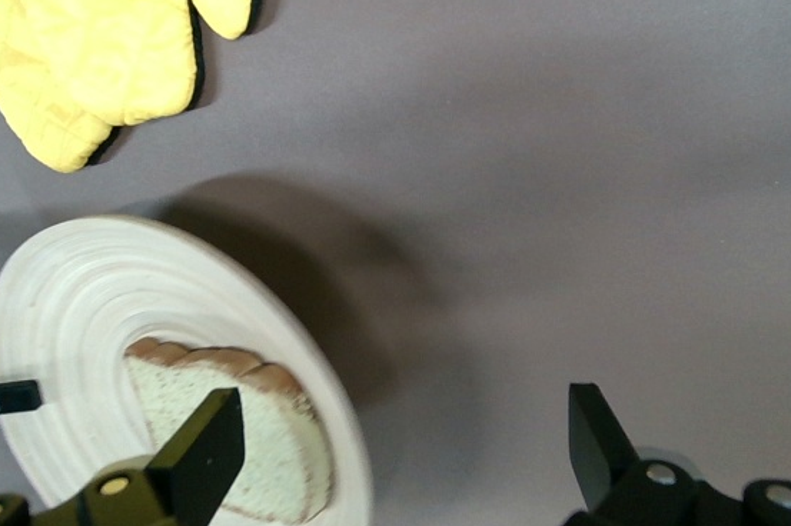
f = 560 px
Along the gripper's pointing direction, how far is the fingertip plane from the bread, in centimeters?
13.7
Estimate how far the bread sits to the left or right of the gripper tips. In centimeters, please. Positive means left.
7.8
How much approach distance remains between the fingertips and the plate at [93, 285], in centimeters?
19.3
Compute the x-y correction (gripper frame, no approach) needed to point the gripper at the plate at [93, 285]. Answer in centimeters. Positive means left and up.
(21.3, -2.2)
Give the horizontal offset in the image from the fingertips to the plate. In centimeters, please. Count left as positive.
21.3
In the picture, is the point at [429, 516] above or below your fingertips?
below
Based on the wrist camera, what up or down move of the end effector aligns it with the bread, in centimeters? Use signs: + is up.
-12.1
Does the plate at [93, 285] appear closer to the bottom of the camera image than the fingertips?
no
